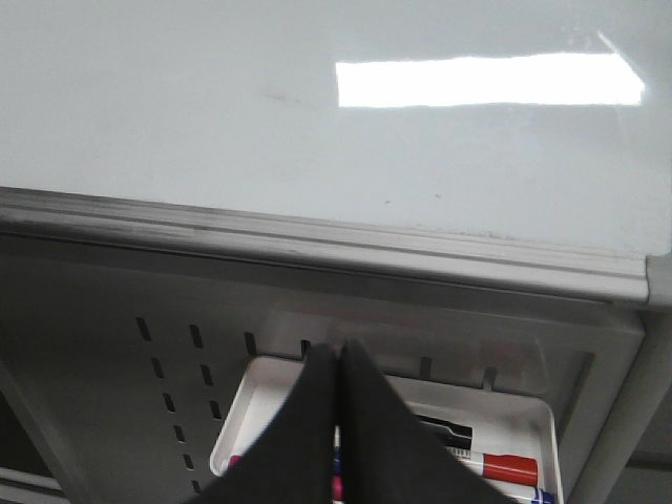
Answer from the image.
Say which is nearer to the lens: the spot at pixel (x=165, y=337) or the spot at pixel (x=128, y=134).
spot at pixel (x=128, y=134)
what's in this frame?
A glossy white surface with a metallic edge, with a slotted metal panel and a white tray of markers below it, and a dark blurry gripper in front.
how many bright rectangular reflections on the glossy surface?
one
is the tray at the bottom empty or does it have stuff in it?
It has stuff in it.
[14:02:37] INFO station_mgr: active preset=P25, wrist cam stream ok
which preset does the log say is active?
P25
